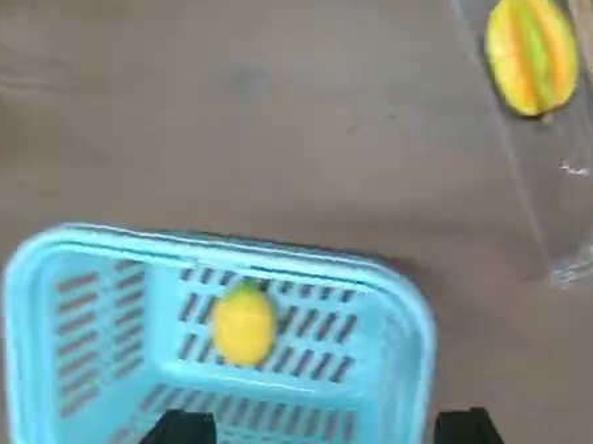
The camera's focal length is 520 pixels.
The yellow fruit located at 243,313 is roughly 60 millimetres across.
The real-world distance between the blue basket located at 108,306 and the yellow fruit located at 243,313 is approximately 126 millimetres.
